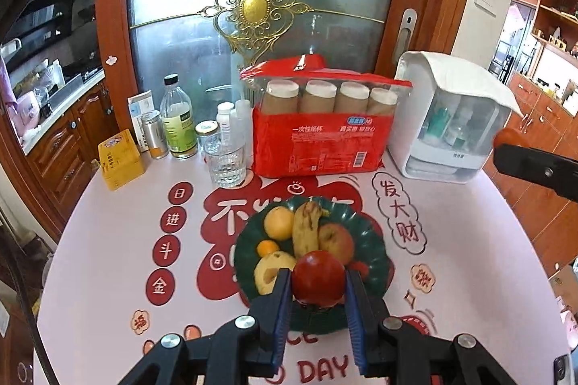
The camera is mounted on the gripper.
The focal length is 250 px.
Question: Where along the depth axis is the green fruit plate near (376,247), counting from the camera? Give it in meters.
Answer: 0.396 m

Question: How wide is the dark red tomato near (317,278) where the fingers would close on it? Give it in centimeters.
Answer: 2.5 cm

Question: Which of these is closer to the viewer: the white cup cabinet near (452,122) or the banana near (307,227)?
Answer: the banana

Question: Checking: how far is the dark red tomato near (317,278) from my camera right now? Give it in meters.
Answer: 0.109 m

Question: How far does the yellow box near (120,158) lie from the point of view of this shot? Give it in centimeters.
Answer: 42.4 cm

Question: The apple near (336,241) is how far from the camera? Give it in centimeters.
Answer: 34.3 cm

